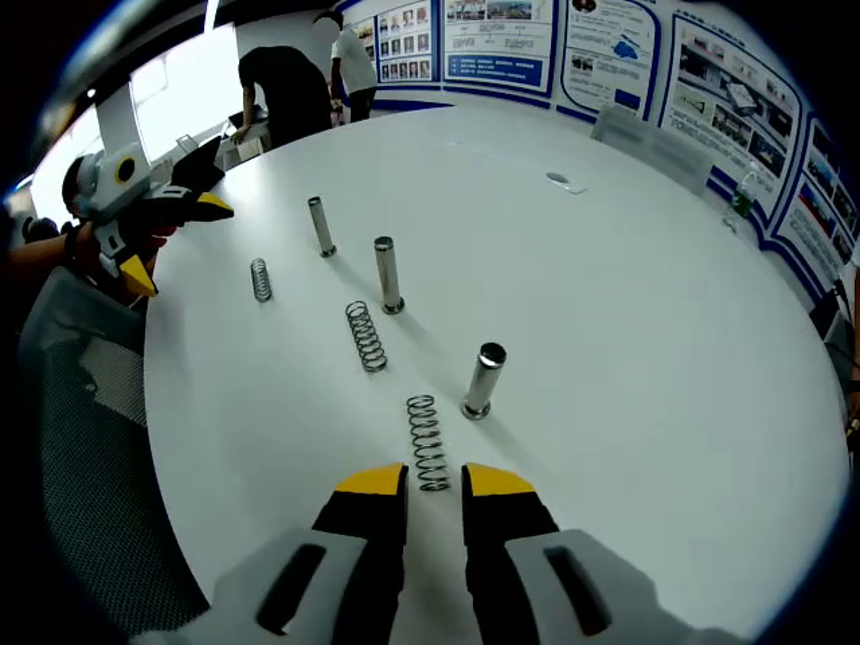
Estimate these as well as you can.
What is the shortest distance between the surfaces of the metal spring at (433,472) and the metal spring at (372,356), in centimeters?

2.8

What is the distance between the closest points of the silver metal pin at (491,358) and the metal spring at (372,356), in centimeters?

5.5

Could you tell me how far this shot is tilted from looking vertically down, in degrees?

39

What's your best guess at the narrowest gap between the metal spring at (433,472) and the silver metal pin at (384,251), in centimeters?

6.6

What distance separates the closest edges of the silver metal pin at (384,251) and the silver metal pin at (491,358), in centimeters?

8.3

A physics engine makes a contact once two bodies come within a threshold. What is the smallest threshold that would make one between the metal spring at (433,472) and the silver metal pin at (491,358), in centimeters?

1.4

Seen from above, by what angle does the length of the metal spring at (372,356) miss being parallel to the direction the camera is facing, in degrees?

22

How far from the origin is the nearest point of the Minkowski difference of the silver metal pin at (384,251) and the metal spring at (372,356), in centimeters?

1.0

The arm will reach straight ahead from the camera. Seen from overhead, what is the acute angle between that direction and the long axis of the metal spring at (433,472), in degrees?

9

